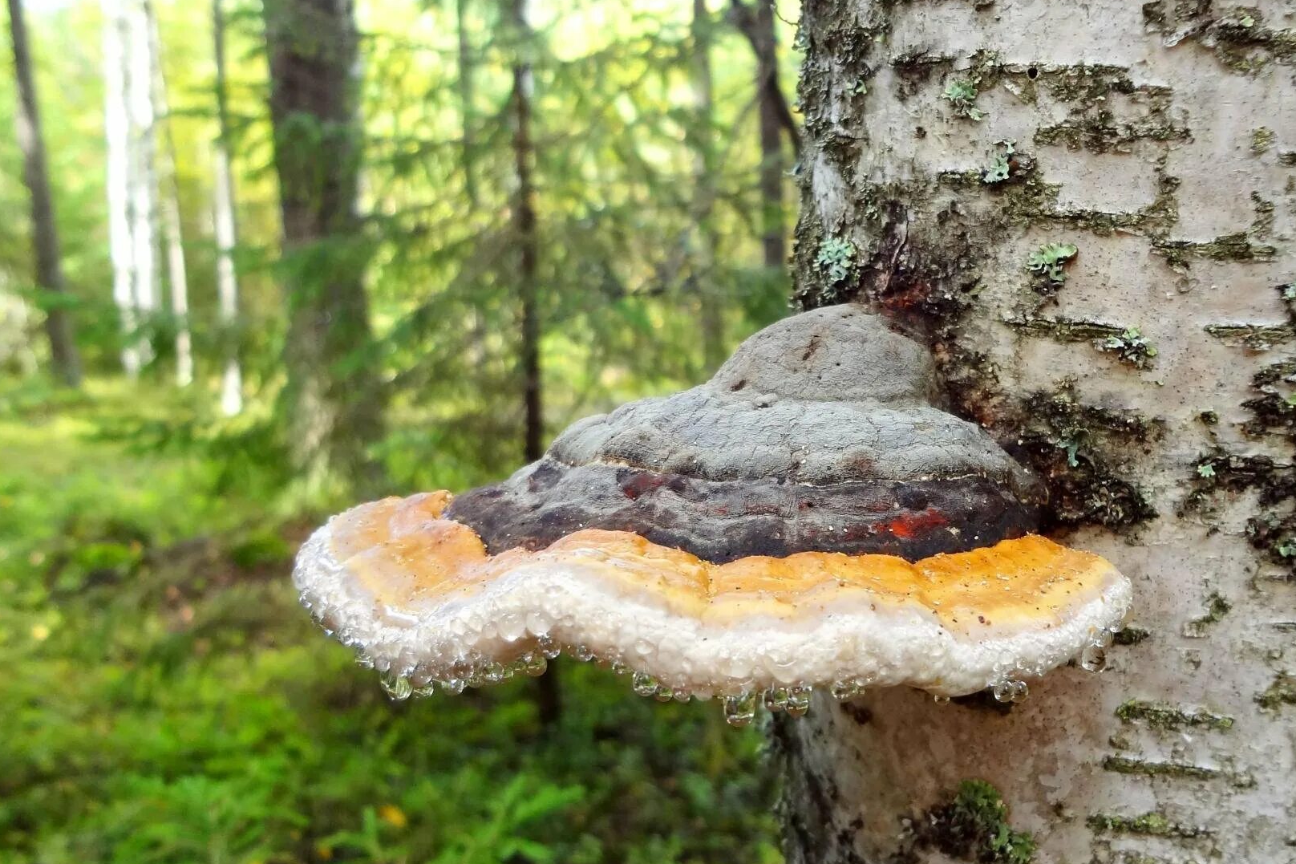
Question: Check which of the polypore mushroom at (730, 543) and the green moss at (978, 829) is farther from the camera.
Answer: green moss

Question: How far into the scene is point (1187, 476), counting from the camera? In millimeters, please. Number only.
Answer: 237

Question: Out of point (1012, 33) and point (714, 681), which one is the farther away?
Answer: point (1012, 33)

Question: Please compute the straight-line distance between the green moss at (978, 829) and the polypore mushroom at (730, 543). In millimeters, please. Number only.
Answer: 103

Question: I want to know how far point (907, 75) is from the camera. In millimeters, please. Number only.
Answer: 261

